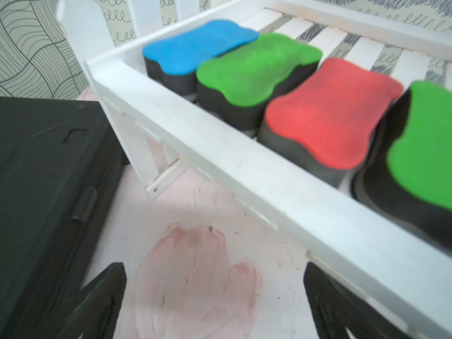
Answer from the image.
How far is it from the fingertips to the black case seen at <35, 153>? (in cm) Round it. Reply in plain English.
From the end effector fingertips to the black case seen at <35, 153> it is 19 cm.
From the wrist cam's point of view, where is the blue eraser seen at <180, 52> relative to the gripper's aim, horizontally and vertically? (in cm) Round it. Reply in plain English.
For a straight-on approach to the blue eraser seen at <180, 52>, shift the end effector 2 cm left and 9 cm up.
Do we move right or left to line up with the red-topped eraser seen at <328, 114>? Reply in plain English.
To grasp the red-topped eraser seen at <328, 114>, the jaws have to slide right.
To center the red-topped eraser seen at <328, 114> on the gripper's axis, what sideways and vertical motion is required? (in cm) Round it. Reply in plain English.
The sideways and vertical offset from the gripper's axis to the red-topped eraser seen at <328, 114> is 5 cm right and 7 cm up.
